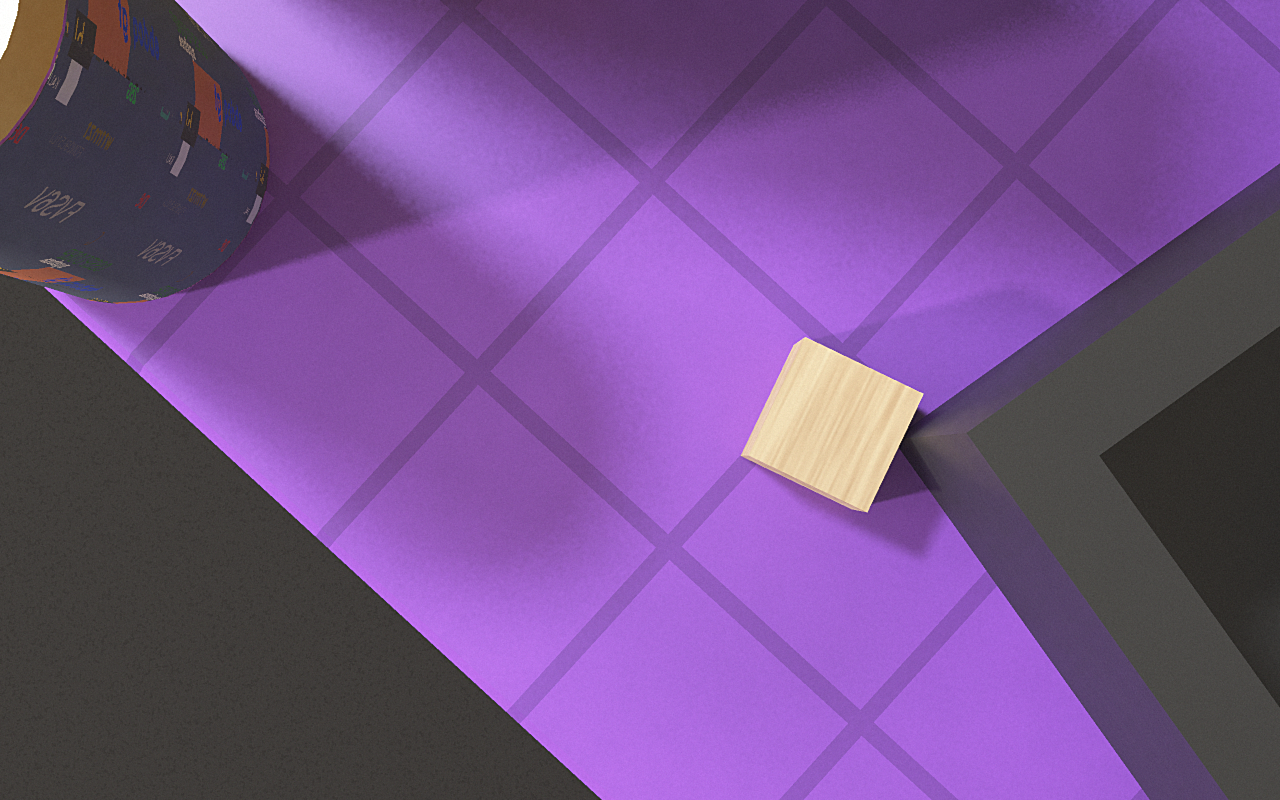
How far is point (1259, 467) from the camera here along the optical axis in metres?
0.346

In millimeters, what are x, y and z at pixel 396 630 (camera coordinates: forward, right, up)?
(1115, -142, -135)

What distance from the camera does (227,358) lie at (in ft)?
1.142

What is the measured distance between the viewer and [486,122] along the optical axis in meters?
0.350

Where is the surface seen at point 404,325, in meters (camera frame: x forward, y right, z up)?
(0.349, -0.043, 0.014)

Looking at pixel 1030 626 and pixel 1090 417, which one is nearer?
pixel 1090 417

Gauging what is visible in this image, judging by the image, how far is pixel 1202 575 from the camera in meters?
0.345

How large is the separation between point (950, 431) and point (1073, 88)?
3.63 inches

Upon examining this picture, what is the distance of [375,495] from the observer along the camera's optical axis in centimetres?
34.7

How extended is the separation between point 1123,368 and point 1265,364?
8.5 cm

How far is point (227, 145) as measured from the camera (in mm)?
309

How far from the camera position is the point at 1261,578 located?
34.5cm

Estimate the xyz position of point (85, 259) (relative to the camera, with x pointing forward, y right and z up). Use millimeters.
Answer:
(286, -83, 21)

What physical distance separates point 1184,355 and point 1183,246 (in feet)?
0.176

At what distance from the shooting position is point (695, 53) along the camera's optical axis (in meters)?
0.351

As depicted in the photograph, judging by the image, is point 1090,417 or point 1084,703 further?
point 1084,703

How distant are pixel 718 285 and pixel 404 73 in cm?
7.0

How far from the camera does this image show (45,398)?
111.7 cm

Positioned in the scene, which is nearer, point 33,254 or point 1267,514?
point 33,254

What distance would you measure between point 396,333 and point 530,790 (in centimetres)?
80.1

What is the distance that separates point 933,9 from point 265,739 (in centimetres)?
85.2
